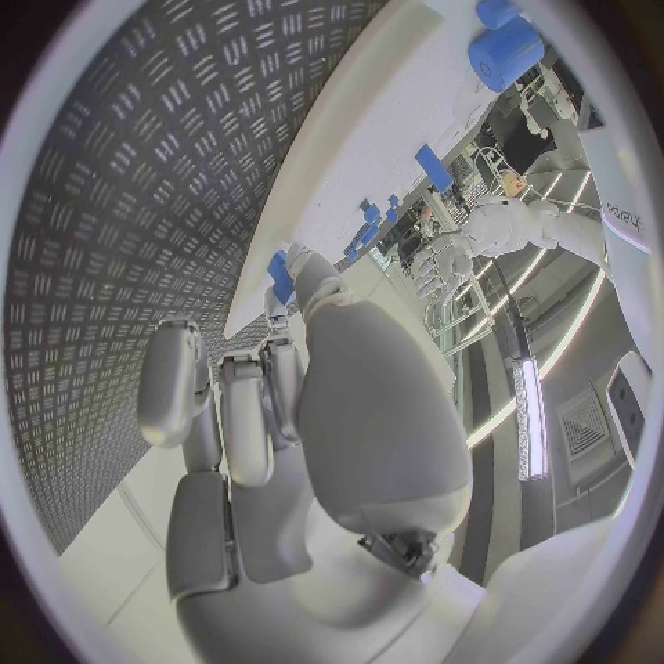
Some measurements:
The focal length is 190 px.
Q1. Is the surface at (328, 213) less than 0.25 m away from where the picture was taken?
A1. yep

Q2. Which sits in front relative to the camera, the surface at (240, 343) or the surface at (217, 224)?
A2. the surface at (217, 224)

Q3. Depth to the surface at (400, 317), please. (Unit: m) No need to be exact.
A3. about 1.36 m

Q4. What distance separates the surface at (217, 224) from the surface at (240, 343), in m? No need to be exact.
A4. about 0.19 m

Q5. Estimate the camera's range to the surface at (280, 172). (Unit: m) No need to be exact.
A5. about 0.07 m

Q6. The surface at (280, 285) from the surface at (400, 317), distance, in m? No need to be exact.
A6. about 1.37 m

